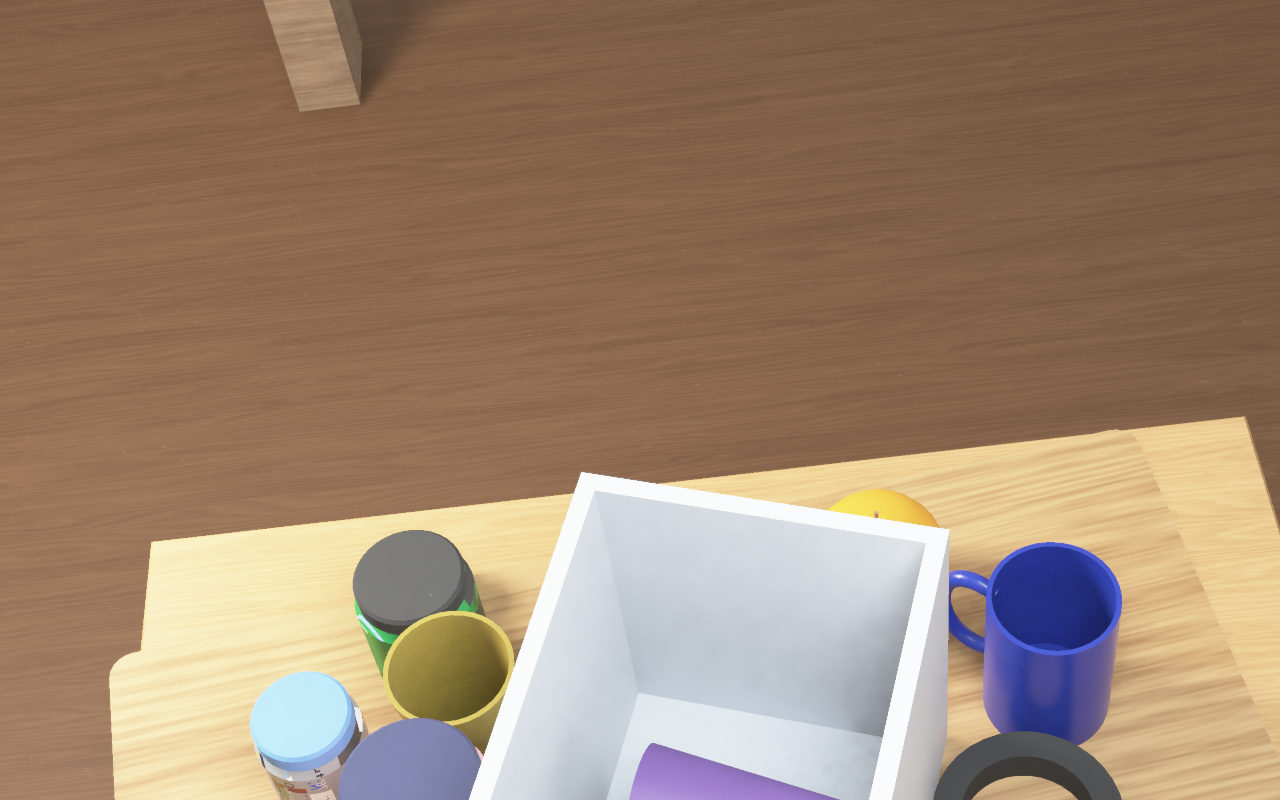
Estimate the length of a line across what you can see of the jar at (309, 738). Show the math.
True size ≈ 6.3 cm
Edge pixels: (261, 763), (361, 713)
Apparent size = √((361 − 261)² + (763 − 713)²) = 112 px
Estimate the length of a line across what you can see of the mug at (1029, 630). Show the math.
True size ≈ 11.4 cm
Edge pixels: (1017, 730), (1041, 543)
Apparent size = √((1041 − 1017)² + (730 − 543)²) = 189 px
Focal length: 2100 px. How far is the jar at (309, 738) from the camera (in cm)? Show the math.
Distance from the camera = focal length × true size / apparent size = 2100 × 6.3 / 112 = 118.1 cm
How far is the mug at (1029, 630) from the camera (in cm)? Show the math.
Distance from the camera = focal length × true size / apparent size = 2100 × 11.4 / 189 = 126.7 cm
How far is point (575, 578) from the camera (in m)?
1.12
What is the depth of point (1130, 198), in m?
2.60
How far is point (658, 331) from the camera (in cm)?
254.8
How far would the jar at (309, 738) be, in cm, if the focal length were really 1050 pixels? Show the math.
Distance from the camera = focal length × true size / apparent size = 1050 × 6.3 / 112 = 59.1 cm
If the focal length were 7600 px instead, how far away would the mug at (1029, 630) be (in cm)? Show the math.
Distance from the camera = focal length × true size / apparent size = 7600 × 11.4 / 189 = 458.4 cm
